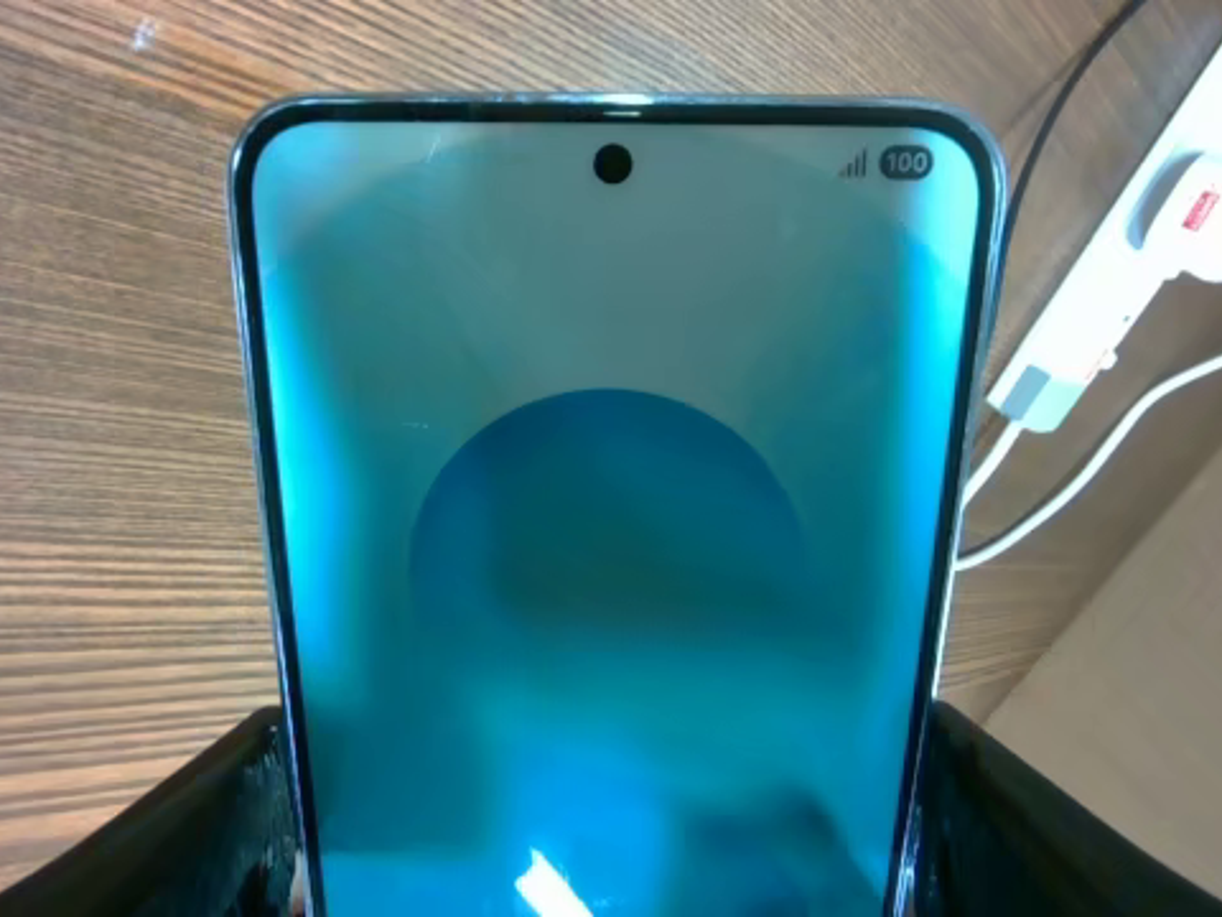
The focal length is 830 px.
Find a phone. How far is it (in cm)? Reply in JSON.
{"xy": [617, 306], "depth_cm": 7.5}
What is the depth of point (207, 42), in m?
0.177
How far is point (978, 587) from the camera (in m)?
0.603
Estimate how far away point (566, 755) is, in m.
0.088
